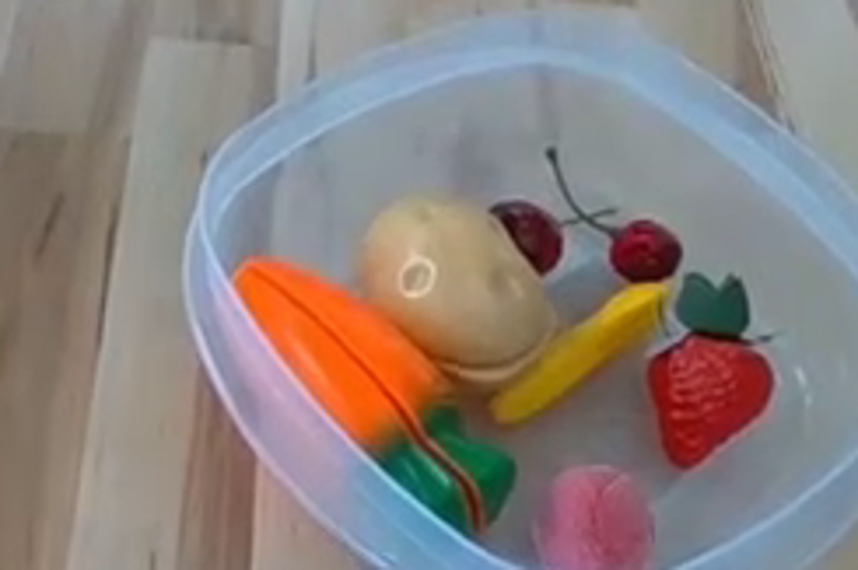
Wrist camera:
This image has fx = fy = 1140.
[request] Is there a red strawberry in view?
[reply] Yes.
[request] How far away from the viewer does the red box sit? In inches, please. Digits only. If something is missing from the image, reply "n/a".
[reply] n/a
